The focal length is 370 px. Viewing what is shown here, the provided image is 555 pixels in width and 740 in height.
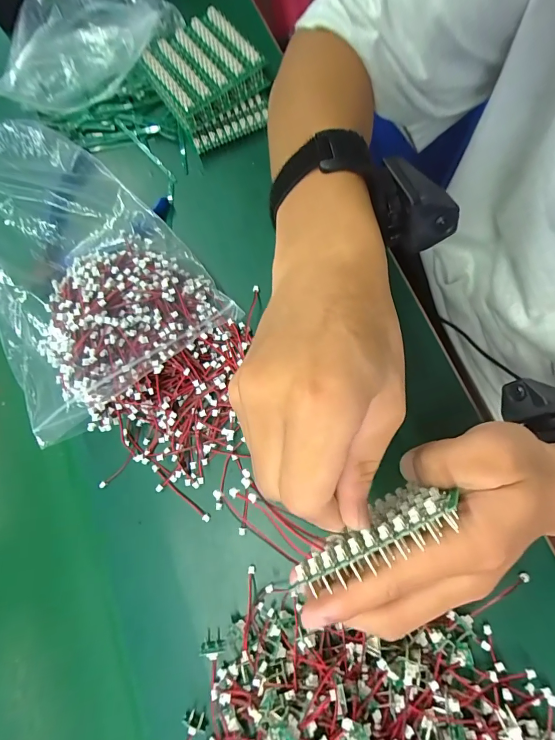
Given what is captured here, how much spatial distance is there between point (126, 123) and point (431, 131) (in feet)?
0.931

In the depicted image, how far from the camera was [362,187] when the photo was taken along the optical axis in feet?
0.592

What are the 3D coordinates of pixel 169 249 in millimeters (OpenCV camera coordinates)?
(-92, -104, 319)

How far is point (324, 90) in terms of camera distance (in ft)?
0.838

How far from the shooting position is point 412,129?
12.05 inches

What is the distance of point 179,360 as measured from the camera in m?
0.281

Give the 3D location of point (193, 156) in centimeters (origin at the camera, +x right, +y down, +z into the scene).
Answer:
(-7.6, -19.6, 33.7)

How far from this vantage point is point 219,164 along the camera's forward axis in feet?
1.120

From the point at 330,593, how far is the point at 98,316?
0.222 m

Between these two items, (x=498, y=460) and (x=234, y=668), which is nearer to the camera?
(x=498, y=460)

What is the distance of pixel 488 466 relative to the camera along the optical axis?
0.160 meters

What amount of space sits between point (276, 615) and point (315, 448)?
0.639 ft

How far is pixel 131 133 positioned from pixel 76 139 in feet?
0.193

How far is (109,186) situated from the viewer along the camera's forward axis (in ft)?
1.061

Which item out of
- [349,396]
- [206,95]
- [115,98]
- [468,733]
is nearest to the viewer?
[349,396]

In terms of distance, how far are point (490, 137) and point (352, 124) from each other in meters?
0.103

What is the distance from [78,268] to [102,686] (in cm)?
81.9

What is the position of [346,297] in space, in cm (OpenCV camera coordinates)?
(2.8, -2.9, 14.7)

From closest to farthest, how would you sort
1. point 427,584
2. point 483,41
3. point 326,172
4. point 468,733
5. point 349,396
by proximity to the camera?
point 349,396, point 427,584, point 326,172, point 483,41, point 468,733

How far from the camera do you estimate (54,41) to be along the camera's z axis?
0.348 meters

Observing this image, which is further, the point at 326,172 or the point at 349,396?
the point at 326,172

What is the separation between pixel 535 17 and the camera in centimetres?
18.5
